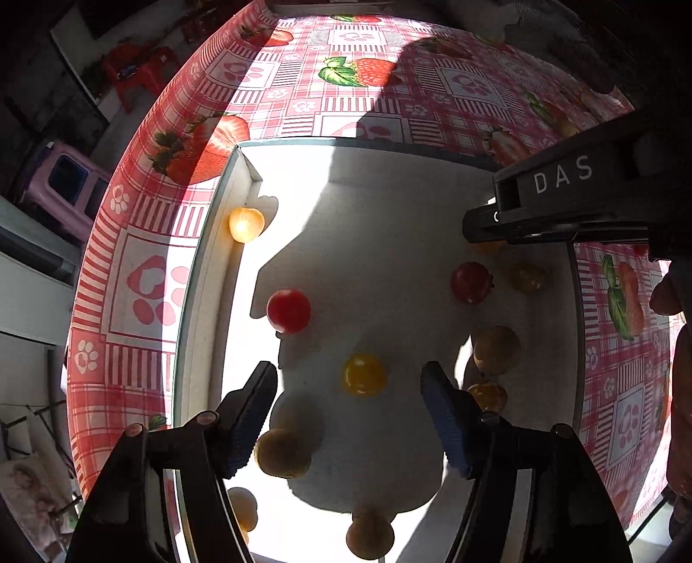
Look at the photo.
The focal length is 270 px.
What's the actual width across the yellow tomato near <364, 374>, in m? Probably around 0.022 metres.
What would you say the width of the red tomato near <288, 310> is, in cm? The red tomato near <288, 310>: about 2.2 centimetres.
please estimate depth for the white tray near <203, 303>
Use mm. I'd say 121 millimetres.
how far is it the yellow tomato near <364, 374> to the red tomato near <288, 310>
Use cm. About 4.5 centimetres, straight-line.
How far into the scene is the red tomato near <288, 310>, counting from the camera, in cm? Around 12.0 centimetres.
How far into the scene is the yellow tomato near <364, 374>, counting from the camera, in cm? Somewhere near 11.8 centimetres.
